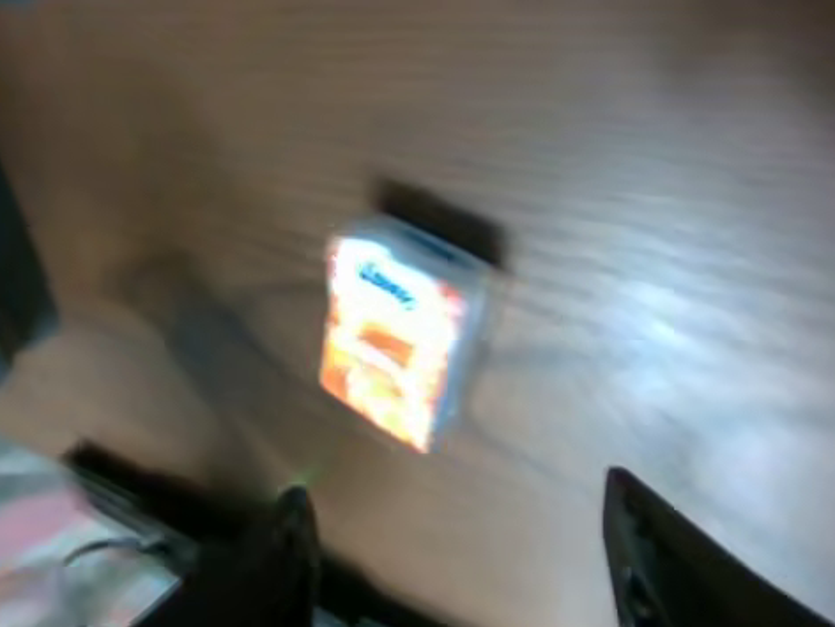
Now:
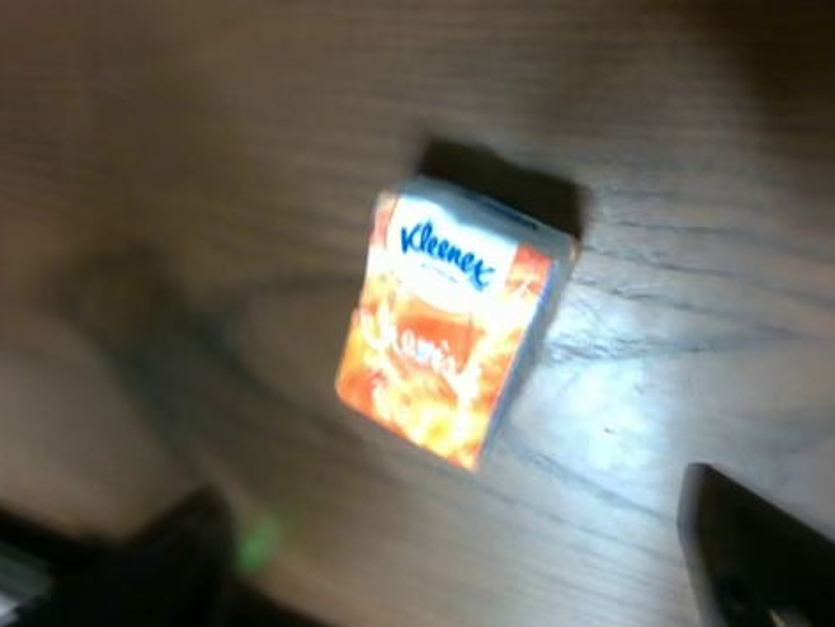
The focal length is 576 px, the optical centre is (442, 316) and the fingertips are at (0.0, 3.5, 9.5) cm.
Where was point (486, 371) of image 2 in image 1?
[425, 379]
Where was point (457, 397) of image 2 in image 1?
[405, 396]
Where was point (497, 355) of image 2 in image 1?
[432, 368]
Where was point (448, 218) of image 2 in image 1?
[388, 257]
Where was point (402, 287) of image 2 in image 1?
[357, 308]
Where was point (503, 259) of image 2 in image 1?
[429, 293]
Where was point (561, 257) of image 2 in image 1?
[480, 288]
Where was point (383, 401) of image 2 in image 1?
[353, 393]
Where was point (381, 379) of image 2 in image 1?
[350, 377]
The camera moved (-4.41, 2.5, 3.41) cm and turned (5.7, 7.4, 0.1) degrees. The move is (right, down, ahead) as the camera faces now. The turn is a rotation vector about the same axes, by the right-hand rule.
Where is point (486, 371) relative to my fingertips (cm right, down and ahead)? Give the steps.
Same point in image 1: (425, 379)
Lens distortion: small
Corrected for the turn = (425, 379) rotated by (-5.7, -7.4, -0.1) degrees = (349, 439)
Parallax in x = 349 − 486 = -137 px
Pixels from centre = 349 − 442 = -93 px
Depth = (focal length × move right − pixels from centre × move ahead) / parallax = (576 × (-4.41) − (-93) × 3.41) / (-137) = (-2540.16 − (-317.13)) / (-137) = -2223.03 / (-137) = 16.2 cm
Right of the camera = (x − centre x) × depth / focal length = (486 − 442) × 16.2 / 576 = 1.2 cm
Down from the camera = (y − centre y) × depth / focal length = (371 − 316) × 16.2 / 576 = 1.5 cm
From the fingertips = (right, down, depth) − fingertips = (1.2, 1.5, 16.2) − (0.0, 3.5, 9.5) = (1.2, -2.0, 6.7) cm
Between the fingers? no
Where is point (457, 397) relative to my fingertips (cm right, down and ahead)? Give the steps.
Same point in image 1: (405, 396)
Lens distortion: small
Corrected for the turn = (405, 396) rotated by (-5.7, -7.4, -0.1) degrees = (328, 458)
Parallax in x = 328 − 457 = -129 px
Pixels from centre = 328 − 442 = -114 px
Depth = (focal length × move right − pixels from centre × move ahead) / parallax = (576 × (-4.41) − (-114) × 3.41) / (-129) = (-2540.16 − (-388.74)) / (-129) = -2151.42 / (-129) = 16.7 cm
Right of the camera = (x − centre x) × depth / focal length = (457 − 442) × 16.7 / 576 = 0.4 cm
Down from the camera = (y − centre y) × depth / focal length = (397 − 316) × 16.7 / 576 = 2.3 cm
From the fingertips = (right, down, depth) − fingertips = (0.4, 2.3, 16.7) − (0.0, 3.5, 9.5) = (0.4, -1.2, 7.2) cm
Between the fingers? no
